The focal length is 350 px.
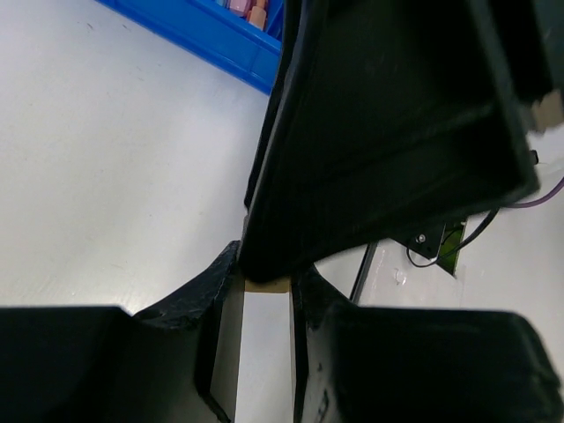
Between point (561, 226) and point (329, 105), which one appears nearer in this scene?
point (329, 105)

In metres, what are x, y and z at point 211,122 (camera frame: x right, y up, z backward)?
(-0.081, 0.106, -0.399)

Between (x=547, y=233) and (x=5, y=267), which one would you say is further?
(x=547, y=233)

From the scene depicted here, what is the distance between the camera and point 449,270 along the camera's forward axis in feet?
1.53

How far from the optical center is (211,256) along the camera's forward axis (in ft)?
1.20

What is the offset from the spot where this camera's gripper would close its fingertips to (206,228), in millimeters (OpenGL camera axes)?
(-74, 2, -221)

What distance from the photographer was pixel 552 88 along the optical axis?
0.08 meters

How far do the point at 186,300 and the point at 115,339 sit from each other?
5.5 cm

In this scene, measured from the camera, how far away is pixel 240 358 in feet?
0.24

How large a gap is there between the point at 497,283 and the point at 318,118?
514mm

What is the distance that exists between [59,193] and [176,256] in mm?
127

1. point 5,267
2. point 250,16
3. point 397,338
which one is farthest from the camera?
point 250,16

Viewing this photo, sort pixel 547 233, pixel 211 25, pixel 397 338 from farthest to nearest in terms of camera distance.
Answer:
pixel 547 233 > pixel 211 25 > pixel 397 338

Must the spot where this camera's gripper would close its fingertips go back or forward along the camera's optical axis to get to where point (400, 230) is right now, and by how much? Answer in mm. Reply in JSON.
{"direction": "back", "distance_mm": 53}

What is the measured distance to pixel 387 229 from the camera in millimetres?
98

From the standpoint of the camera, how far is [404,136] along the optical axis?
86mm

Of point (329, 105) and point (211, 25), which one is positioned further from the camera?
point (211, 25)

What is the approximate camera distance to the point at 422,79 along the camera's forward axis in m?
0.08

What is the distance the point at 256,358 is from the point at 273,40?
328 millimetres

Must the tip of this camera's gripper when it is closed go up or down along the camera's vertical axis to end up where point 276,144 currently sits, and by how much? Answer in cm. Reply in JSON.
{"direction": "up", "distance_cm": 3.5}

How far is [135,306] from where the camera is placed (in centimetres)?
33.1

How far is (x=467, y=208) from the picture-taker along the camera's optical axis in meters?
0.09

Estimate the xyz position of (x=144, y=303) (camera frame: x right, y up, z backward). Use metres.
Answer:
(-0.133, -0.086, -0.334)

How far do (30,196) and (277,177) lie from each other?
0.33 metres

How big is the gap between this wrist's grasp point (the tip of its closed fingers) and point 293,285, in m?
0.05

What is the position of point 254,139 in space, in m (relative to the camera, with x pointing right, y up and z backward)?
(-0.033, 0.089, -0.411)
